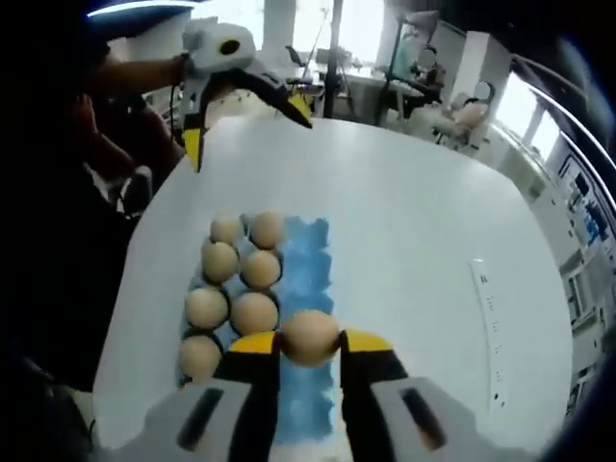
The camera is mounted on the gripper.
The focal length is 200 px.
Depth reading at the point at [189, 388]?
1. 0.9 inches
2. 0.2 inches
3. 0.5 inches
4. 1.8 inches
4.
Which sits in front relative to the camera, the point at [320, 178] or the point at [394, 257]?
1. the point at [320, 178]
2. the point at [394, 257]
2.
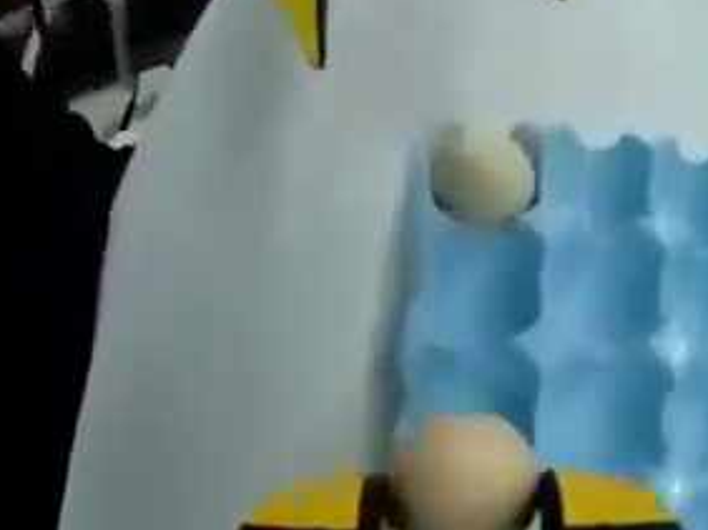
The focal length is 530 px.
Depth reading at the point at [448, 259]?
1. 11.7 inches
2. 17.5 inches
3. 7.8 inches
3.
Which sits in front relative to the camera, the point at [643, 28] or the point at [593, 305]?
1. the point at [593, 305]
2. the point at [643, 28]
1.
